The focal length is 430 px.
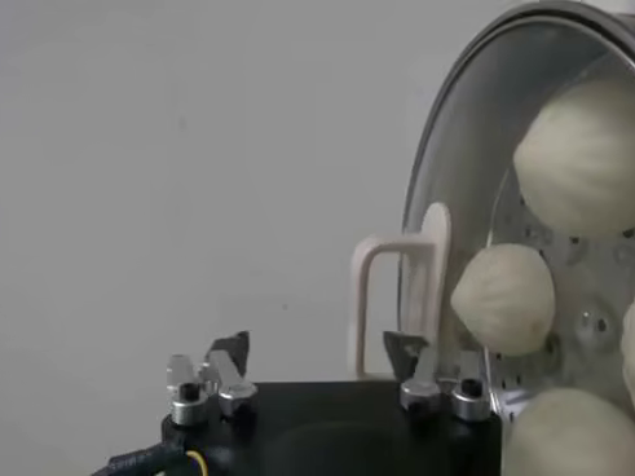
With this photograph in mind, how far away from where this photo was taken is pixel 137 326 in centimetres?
54.7

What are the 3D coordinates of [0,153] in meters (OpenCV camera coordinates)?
(-0.408, -0.109, 0.521)

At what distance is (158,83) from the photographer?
517 millimetres

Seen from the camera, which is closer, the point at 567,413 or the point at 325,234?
the point at 567,413

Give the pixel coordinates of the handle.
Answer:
[362,303]

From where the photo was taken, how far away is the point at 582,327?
25.1 centimetres

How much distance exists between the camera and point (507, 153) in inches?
11.58

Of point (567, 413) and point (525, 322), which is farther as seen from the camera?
point (525, 322)

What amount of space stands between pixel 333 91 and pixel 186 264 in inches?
11.21

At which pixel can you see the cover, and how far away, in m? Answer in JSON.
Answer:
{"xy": [459, 118], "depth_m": 0.294}

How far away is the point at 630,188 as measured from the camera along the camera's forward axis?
0.660 feet

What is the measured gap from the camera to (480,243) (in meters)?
0.329

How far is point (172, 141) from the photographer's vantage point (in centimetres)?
52.5

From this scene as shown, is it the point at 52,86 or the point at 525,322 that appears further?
the point at 52,86

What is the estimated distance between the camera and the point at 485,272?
293mm

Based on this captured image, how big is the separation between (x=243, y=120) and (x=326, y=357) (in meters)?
0.322

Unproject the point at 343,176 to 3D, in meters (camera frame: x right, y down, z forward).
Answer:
(0.031, -0.077, 0.541)

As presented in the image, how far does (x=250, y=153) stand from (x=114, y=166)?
0.174 metres

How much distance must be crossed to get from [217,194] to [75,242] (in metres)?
0.198
